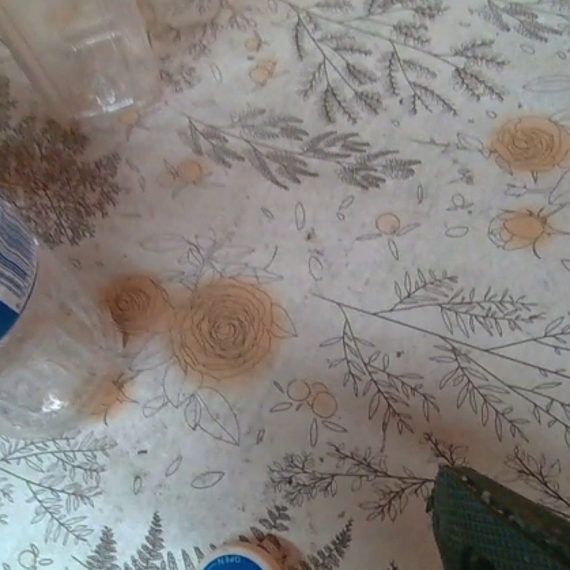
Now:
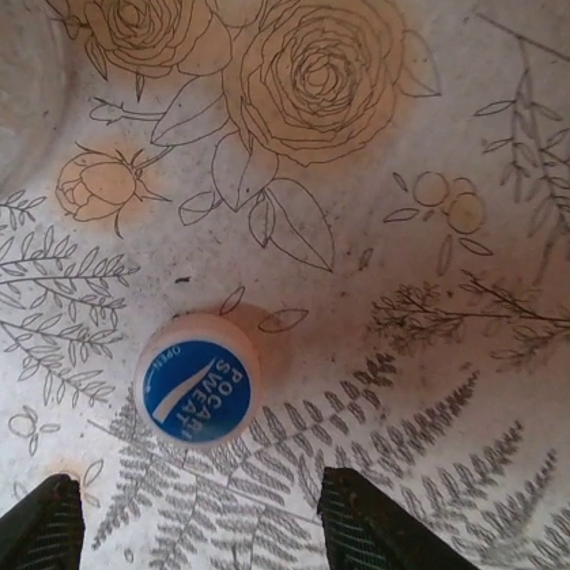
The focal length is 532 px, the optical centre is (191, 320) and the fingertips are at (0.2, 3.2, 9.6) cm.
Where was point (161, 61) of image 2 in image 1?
[137, 327]
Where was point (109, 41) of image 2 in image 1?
[110, 317]
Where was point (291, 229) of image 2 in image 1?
[211, 418]
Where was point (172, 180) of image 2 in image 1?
[139, 390]
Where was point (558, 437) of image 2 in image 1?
out of view
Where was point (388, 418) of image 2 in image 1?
[288, 558]
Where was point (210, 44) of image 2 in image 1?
[164, 317]
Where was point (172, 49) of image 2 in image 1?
[143, 320]
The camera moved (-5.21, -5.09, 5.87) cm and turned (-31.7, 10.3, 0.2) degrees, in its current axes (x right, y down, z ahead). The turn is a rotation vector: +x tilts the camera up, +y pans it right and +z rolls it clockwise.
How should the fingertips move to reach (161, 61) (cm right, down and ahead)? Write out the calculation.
In image 1: (137, 327)
Lens distortion: small
With the camera's turn undone = (137, 327) rotated by (31.7, -10.3, -0.2) degrees = (16, -6)
Disparity in x = 16 - 161 = -145 px
Pixels from centre = 16 - 191 = -175 px
Depth = (focal length * move right - pixels from centre * move ahead) / disparity = (532 * (-5.21) - (-175) * 5.87) / (-145) = (-2771.72 - (-1027.25)) / (-145) = -1744.47 / (-145) = 12.0 cm
Right of the camera = (x - centre x) * depth / focal length = (161 - 191) * 12.0 / 532 = -0.7 cm
Down from the camera = (y - centre y) * depth / focal length = (61 - 320) * 12.0 / 532 = -5.8 cm
Offset = (right, down, depth) - fingertips = (-0.7, -5.8, 12.0) - (0.2, 3.2, 9.6) = (-0.9, -9.0, 2.4) cm
Between the fingers? no
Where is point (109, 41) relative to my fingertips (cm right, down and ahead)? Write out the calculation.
In image 1: (110, 317)
Lens distortion: small
With the camera's turn undone = (110, 317) rotated by (31.7, -10.3, -0.2) degrees = (-20, -22)
Disparity in x = -20 - 109 = -129 px
Pixels from centre = -20 - 191 = -211 px
Depth = (focal length * move right - pixels from centre * move ahead) / disparity = (532 * (-5.21) - (-211) * 5.87) / (-129) = (-2771.72 - (-1238.57)) / (-129) = -1533.15 / (-129) = 11.9 cm
Right of the camera = (x - centre x) * depth / focal length = (109 - 191) * 11.9 / 532 = -1.8 cm
Down from the camera = (y - centre y) * depth / focal length = (41 - 320) * 11.9 / 532 = -6.2 cm
Offset = (right, down, depth) - fingertips = (-1.8, -6.2, 11.9) - (0.2, 3.2, 9.6) = (-2.0, -9.4, 2.3) cm
Between the fingers? no
